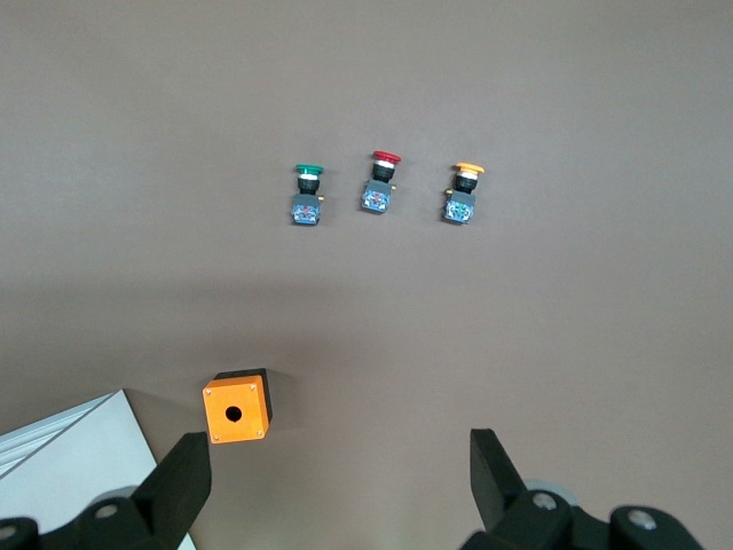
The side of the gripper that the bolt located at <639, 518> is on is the right.
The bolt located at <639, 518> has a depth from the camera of ten centimetres.
